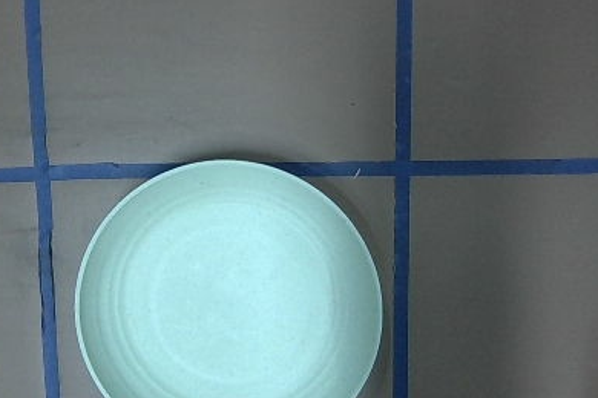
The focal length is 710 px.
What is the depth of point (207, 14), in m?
0.464
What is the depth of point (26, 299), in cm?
49.2
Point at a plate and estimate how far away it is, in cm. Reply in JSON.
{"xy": [229, 308], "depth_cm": 48.3}
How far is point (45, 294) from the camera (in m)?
0.491
